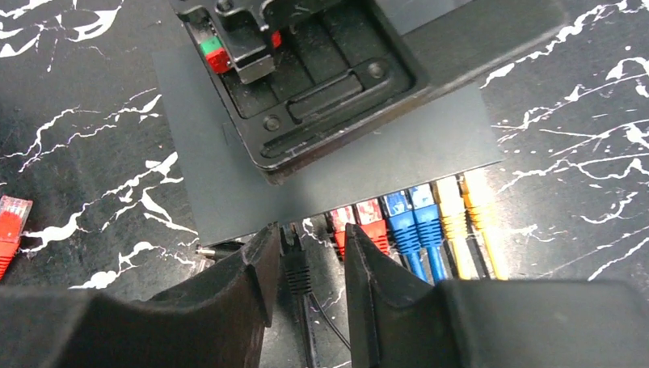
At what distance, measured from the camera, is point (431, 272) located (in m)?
0.187

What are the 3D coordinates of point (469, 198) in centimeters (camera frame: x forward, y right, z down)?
(19.0, 7.9, 0.8)

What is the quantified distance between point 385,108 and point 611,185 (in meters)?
0.203

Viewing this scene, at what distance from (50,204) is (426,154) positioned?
0.200 metres

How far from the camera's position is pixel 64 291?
0.111 ft

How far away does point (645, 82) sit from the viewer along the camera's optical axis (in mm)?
219

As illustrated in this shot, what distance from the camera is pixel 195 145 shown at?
0.559 ft

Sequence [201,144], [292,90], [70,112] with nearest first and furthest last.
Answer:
[292,90], [201,144], [70,112]

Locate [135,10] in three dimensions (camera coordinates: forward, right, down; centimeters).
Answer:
(20.0, -10.7, -9.8)

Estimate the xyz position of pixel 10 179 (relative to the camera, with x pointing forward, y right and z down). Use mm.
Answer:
(186, -167, -2)

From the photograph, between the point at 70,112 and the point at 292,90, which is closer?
the point at 292,90

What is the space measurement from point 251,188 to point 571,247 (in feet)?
0.624

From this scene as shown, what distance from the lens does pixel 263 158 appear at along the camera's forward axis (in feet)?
0.289

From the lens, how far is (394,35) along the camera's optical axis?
9.3cm

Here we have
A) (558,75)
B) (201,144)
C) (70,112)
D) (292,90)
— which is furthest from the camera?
(558,75)

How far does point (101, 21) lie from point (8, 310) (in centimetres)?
21.7

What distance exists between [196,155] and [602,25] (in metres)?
0.260

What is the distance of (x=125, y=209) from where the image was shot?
189 mm

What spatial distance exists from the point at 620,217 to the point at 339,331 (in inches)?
7.25

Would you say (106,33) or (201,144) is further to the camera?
(106,33)

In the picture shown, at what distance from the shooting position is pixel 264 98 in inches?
3.70

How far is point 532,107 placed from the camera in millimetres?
212

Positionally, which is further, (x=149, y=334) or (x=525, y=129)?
(x=525, y=129)
